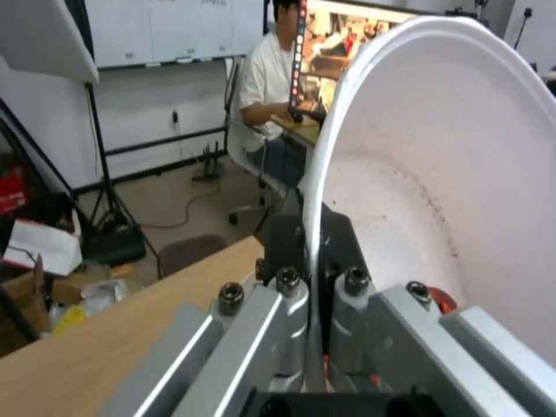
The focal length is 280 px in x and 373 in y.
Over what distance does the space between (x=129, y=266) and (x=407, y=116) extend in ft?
6.56

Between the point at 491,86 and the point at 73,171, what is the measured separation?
2.92 m

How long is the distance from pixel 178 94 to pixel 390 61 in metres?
2.83

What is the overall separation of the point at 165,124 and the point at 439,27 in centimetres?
286.2

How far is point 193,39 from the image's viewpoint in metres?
2.46

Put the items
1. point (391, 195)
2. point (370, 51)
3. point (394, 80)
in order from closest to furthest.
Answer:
1. point (370, 51)
2. point (394, 80)
3. point (391, 195)

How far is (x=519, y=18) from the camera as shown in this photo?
3693 millimetres

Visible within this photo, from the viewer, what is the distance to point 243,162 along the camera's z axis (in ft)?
6.49

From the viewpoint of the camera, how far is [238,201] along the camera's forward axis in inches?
103.15

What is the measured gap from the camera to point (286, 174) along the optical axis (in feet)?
5.83

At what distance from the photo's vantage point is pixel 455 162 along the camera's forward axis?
0.22m

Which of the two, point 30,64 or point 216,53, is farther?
point 216,53

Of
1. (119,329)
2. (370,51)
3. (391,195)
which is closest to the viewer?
(370,51)

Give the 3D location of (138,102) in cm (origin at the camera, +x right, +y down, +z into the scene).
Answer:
(-125.8, -72.3, 248.4)

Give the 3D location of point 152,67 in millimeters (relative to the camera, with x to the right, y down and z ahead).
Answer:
(-1122, -950, 2469)

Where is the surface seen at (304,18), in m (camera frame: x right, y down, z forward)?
(0.109, -0.604, 1.176)

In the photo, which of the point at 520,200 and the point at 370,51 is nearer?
the point at 370,51

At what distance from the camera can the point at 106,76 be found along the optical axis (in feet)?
7.45

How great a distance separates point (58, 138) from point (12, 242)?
1.16 m

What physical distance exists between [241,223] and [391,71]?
88.31 inches

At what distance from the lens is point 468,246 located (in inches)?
8.94

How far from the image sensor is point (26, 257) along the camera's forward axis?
1352 millimetres
